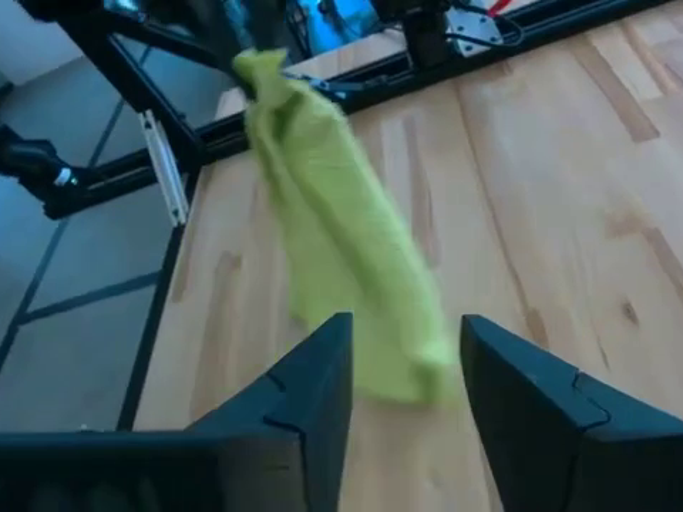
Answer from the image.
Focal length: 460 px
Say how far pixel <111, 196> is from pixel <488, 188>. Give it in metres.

0.583 m

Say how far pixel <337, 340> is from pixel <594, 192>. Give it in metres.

0.388 m

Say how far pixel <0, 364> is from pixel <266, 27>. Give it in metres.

2.347 m

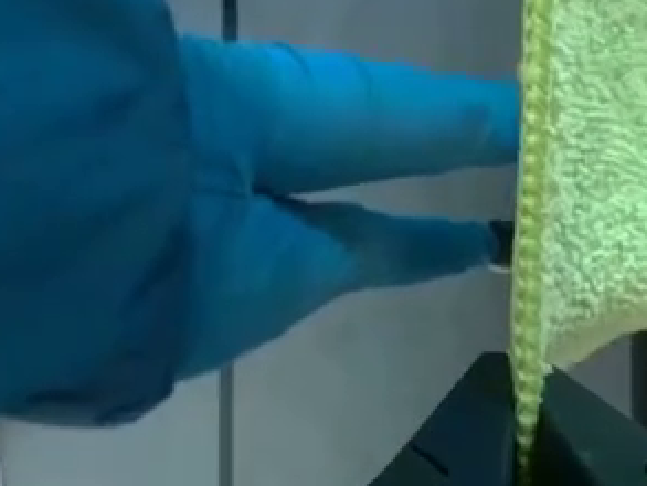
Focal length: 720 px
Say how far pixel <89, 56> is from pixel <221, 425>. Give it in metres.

1.605 m

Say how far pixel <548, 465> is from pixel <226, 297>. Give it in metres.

0.764 m

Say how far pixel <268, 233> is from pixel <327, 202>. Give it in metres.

0.175 m

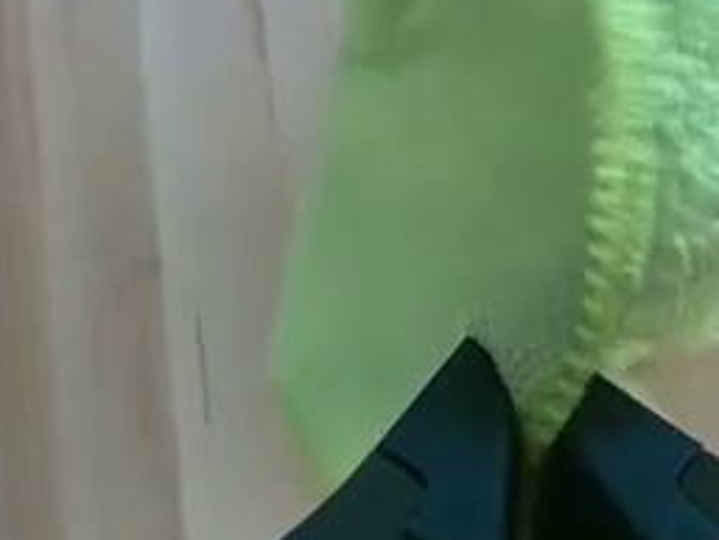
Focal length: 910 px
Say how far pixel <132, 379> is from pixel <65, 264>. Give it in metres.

0.047 m

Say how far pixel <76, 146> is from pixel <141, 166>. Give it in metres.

0.027 m

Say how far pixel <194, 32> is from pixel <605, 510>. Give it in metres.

0.269 m

